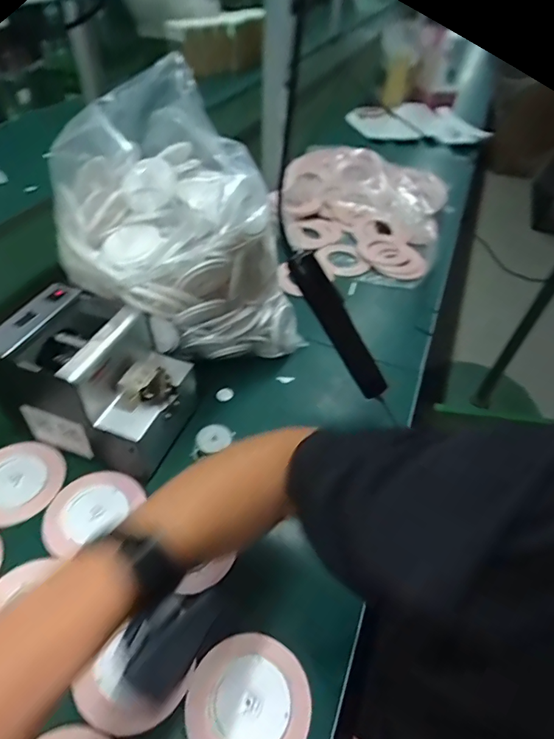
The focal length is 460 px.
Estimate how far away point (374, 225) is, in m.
0.888
